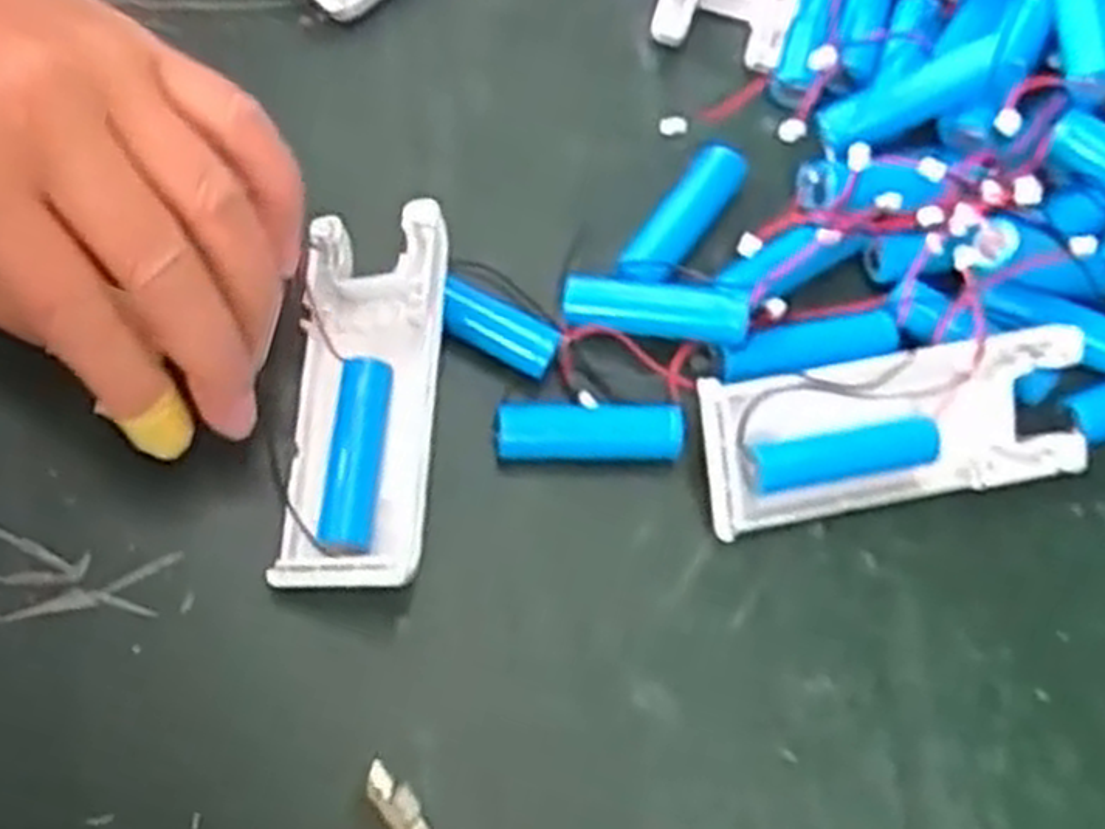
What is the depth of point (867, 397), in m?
0.314
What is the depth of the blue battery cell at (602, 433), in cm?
32.8
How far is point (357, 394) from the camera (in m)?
0.311
